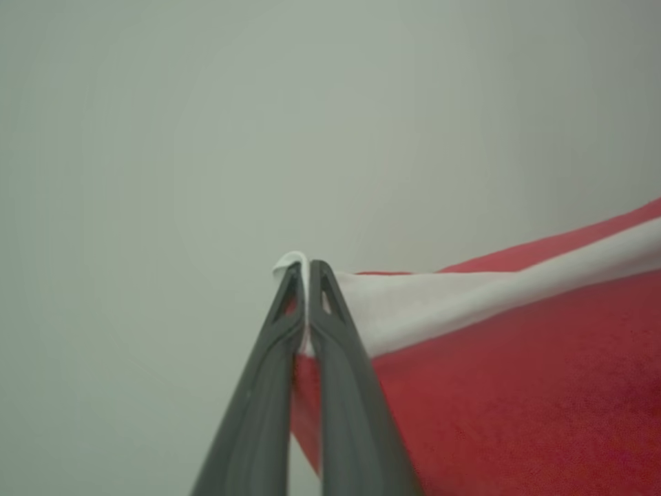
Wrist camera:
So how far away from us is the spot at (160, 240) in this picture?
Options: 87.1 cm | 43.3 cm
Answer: 43.3 cm
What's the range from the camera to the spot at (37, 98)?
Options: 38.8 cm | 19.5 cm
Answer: 38.8 cm
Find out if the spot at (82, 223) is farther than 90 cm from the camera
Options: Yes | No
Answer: No
